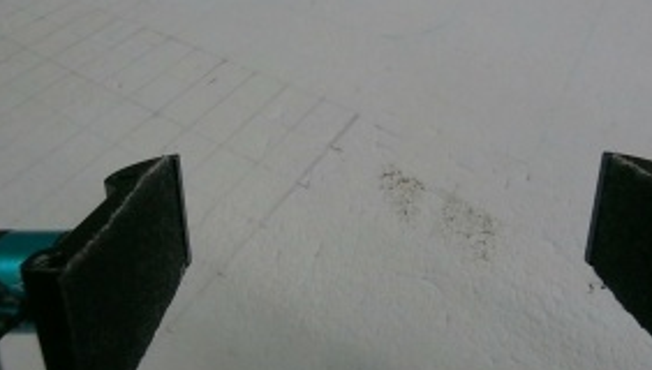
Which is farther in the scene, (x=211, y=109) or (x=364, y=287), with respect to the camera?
(x=211, y=109)

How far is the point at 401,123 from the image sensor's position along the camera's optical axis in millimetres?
220

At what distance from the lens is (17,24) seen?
0.275 metres

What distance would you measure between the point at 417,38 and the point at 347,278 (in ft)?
0.487

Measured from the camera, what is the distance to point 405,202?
0.191 meters

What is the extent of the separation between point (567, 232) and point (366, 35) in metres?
0.144

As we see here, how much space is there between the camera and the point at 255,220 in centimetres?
18.6

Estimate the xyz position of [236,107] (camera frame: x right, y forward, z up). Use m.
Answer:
(-0.040, 0.228, 0.035)

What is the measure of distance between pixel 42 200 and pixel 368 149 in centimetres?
12.8

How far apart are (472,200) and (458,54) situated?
0.314ft

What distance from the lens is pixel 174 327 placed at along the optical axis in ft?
0.522

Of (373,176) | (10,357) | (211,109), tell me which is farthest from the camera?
(211,109)

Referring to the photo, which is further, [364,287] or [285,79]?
[285,79]

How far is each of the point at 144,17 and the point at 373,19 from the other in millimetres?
128

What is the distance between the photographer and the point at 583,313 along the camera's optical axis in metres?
0.160

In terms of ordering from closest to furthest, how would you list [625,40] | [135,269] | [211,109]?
[135,269] → [211,109] → [625,40]

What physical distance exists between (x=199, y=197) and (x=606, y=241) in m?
0.142

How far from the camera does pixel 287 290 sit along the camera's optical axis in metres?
0.167

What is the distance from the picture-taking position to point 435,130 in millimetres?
217

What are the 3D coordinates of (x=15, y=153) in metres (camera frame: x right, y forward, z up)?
(-0.129, 0.210, 0.013)

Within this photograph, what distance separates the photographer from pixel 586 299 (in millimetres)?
163

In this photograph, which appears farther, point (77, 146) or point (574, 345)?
point (77, 146)

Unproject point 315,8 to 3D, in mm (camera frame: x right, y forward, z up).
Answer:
(-6, 282, 101)
